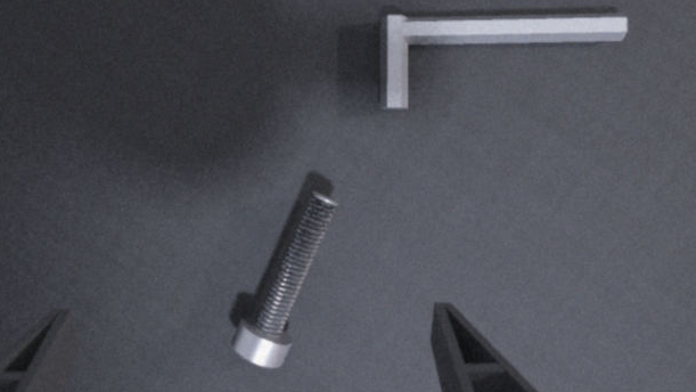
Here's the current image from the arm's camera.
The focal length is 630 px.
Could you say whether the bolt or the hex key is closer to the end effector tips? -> The bolt
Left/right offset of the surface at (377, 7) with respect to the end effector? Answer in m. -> Right by 0.036 metres
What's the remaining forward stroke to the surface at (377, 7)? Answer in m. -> Around 0.124 metres
